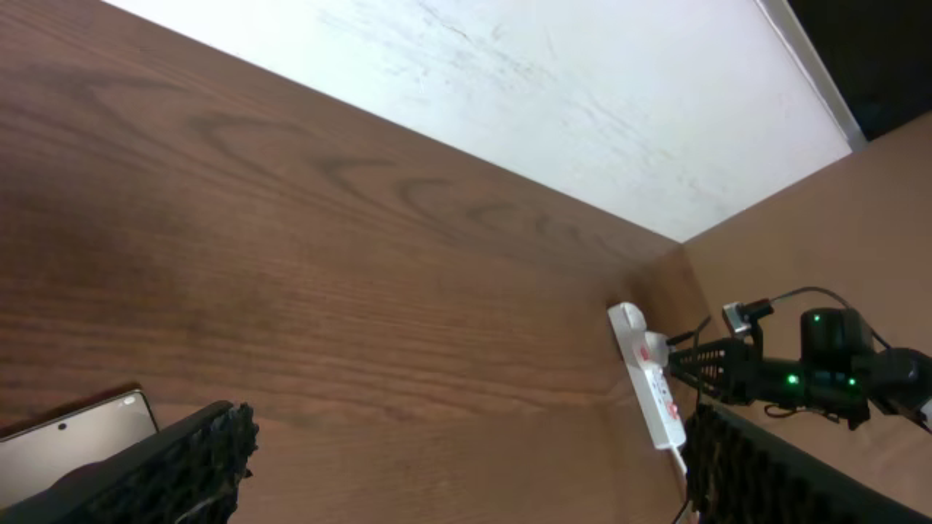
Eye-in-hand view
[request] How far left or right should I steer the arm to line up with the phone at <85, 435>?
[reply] Roughly 20.5 cm left.
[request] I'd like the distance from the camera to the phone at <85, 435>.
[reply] 24.9 cm.
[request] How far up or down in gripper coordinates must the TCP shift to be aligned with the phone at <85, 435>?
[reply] Move 12.1 cm down.
